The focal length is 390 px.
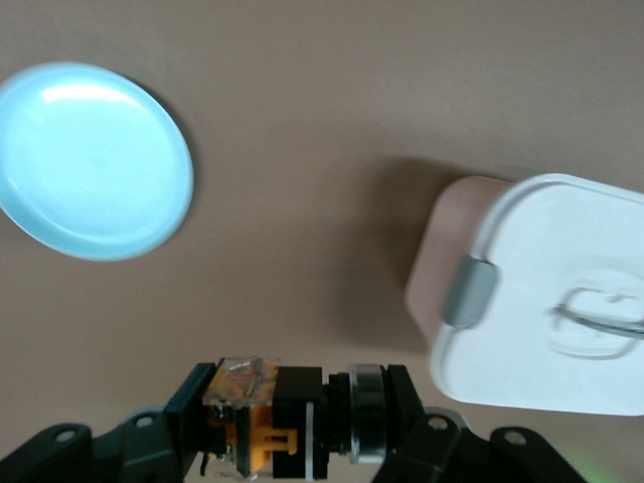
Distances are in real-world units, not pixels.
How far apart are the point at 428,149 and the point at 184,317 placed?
348 millimetres

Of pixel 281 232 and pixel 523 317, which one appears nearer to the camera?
pixel 523 317

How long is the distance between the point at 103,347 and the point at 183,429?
40.7 cm

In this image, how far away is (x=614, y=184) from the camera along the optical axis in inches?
20.30

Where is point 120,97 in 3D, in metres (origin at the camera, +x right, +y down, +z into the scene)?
(-0.194, -0.140, 0.365)

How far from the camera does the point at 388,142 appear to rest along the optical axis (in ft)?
1.44

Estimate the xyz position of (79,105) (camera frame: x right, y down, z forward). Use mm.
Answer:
(-231, -132, 364)

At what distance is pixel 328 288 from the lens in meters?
0.49

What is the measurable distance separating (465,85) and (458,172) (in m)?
0.10

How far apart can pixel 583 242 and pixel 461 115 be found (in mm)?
191

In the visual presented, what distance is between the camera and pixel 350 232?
46.8cm

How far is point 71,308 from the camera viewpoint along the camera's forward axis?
17.12 inches

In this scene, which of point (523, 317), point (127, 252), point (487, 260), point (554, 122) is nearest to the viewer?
point (487, 260)

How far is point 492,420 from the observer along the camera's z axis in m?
0.63

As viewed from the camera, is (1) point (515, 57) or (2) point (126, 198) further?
(1) point (515, 57)

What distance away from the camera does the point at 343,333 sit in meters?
0.52

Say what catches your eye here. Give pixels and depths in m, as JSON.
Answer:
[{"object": "blue plate", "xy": [92, 162], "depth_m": 0.384}, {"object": "white box", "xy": [543, 296], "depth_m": 0.358}, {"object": "orange switch", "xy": [293, 419], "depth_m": 0.125}]

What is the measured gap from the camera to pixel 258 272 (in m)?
0.46
